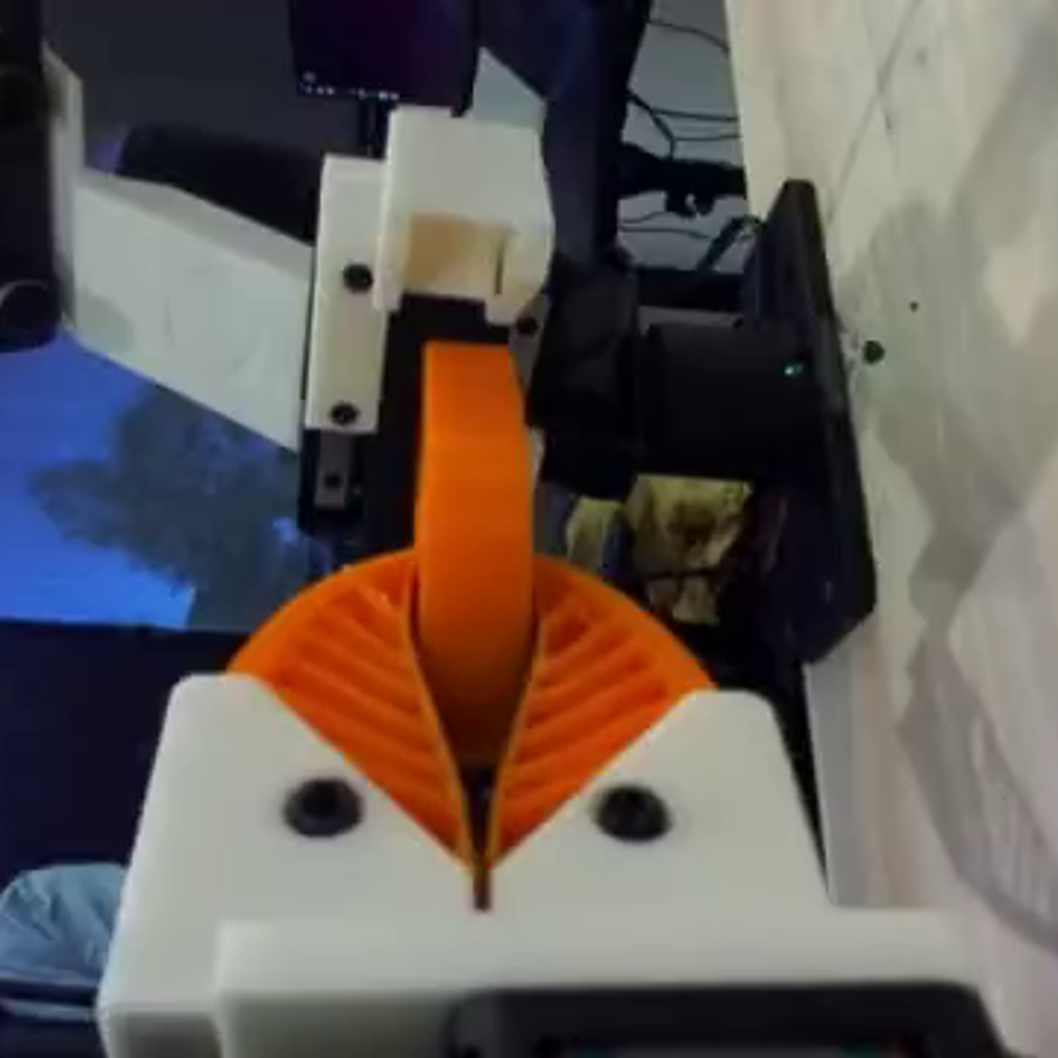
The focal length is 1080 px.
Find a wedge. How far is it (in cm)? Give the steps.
Pixel: (471, 545)
Endpoints: (415, 556), (536, 556)
Span in the image = 536 - 415 = 121 px
Physical span ~ 1.9 cm
Depth = focal length * physical span / span in the image = 1080 * 1.9 / 121 = 17.0 cm
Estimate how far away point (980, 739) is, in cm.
30.3
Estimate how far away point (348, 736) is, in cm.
15.7
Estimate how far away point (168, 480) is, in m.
2.57
